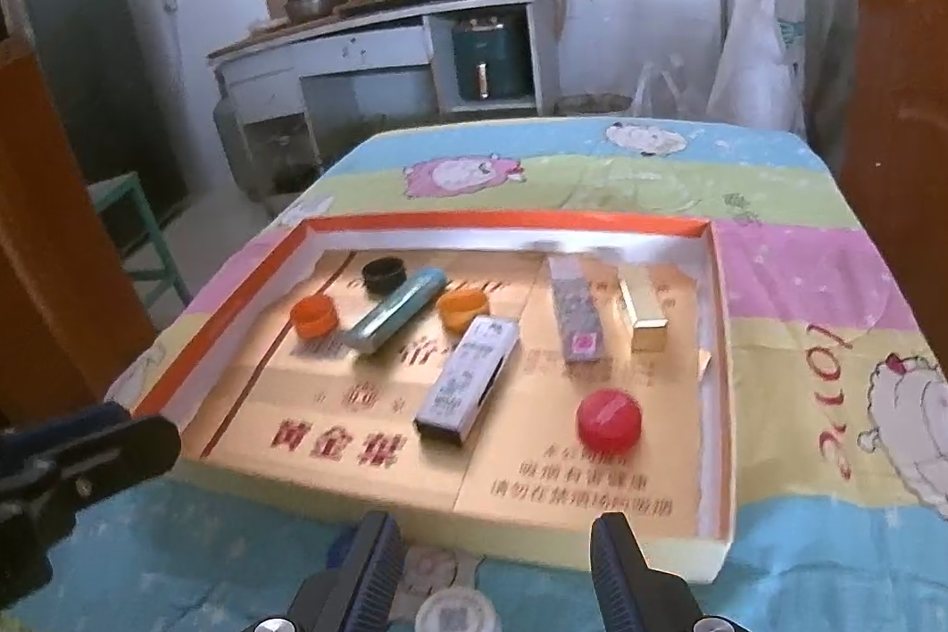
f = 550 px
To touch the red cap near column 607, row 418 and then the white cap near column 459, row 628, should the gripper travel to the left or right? Left.
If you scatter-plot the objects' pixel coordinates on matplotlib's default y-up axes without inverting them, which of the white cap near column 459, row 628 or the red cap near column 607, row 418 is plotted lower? The red cap.
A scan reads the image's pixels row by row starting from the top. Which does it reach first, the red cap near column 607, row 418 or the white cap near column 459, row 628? The red cap.
